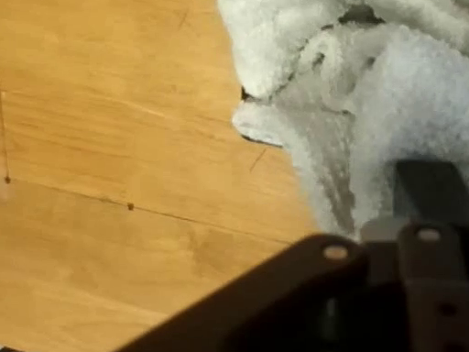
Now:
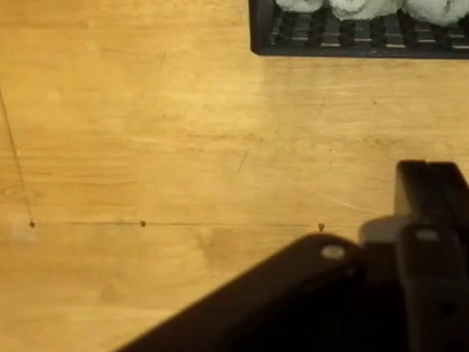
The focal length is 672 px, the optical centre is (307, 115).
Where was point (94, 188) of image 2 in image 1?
[82, 154]
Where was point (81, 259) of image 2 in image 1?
[56, 231]
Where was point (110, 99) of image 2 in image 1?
[115, 54]
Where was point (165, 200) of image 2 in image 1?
[160, 185]
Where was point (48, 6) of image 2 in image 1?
out of view
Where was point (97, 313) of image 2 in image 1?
[65, 292]
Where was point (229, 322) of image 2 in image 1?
on the gripper
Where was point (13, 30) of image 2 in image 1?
out of view
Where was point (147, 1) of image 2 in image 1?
out of view
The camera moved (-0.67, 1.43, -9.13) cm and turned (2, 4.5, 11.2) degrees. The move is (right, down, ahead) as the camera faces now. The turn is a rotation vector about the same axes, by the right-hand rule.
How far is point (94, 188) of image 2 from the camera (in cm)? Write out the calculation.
In image 1: (82, 154)
Lens distortion: small
With the camera's turn undone = (82, 154) rotated by (-2, -4.5, -11.2) degrees = (36, 229)
Disparity in x = 36 − 94 = -58 px
Pixels from centre = 36 − 307 = -271 px
Depth = (focal length × move right − pixels from centre × move ahead) ÷ disparity = (672 × (-0.67) − (-271) × (-9.13)) ÷ (-58) = (-450.24 − 2474.23) ÷ (-58) = -2924.47 ÷ (-58) = 50.4 cm
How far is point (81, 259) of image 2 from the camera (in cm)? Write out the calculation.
In image 1: (56, 231)
Lens distortion: small
With the camera's turn undone = (56, 231) rotated by (-2, -4.5, -11.2) degrees = (23, 313)
Disparity in x = 23 − 81 = -58 px
Pixels from centre = 23 − 307 = -284 px
Depth = (focal length × move right − pixels from centre × move ahead) ÷ disparity = (672 × (-0.67) − (-284) × (-9.13)) ÷ (-58) = (-450.24 − 2592.92) ÷ (-58) = -3043.16 ÷ (-58) = 52.5 cm
